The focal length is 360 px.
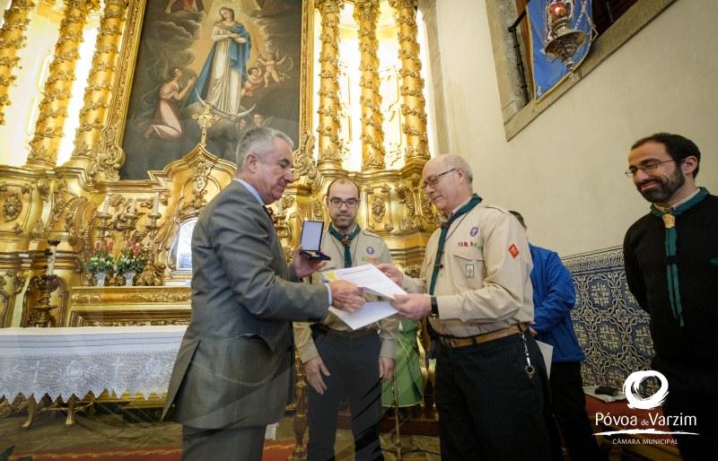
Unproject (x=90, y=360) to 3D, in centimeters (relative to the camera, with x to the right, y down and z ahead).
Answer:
(-172, 83, 230)

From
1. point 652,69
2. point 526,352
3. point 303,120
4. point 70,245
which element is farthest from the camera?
point 303,120

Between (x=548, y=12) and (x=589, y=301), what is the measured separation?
237 centimetres

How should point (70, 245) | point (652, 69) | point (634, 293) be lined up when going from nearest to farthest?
point (634, 293) < point (652, 69) < point (70, 245)

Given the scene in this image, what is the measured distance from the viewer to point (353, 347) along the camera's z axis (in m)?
2.12

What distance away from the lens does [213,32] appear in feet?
21.4

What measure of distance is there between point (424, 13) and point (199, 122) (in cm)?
455

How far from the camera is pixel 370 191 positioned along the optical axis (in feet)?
18.6

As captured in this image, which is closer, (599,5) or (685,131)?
(685,131)

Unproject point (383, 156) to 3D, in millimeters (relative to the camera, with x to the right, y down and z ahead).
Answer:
(411, -1233, 5973)

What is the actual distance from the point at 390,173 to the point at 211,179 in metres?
2.78

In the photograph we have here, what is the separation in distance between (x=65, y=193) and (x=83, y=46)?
123 inches

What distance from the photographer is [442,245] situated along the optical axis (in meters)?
1.79

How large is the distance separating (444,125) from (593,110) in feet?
9.67

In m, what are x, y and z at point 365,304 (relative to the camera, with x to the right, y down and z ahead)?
(0.03, 0.31, 1.50)

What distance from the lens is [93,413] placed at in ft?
12.9

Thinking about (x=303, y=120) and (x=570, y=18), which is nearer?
(x=570, y=18)

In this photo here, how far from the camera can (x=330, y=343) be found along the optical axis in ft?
7.02

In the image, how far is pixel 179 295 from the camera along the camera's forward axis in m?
4.66

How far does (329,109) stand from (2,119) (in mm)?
4999

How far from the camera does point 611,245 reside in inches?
104

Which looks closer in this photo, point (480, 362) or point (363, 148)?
point (480, 362)

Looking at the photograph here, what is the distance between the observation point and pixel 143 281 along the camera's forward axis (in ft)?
15.7
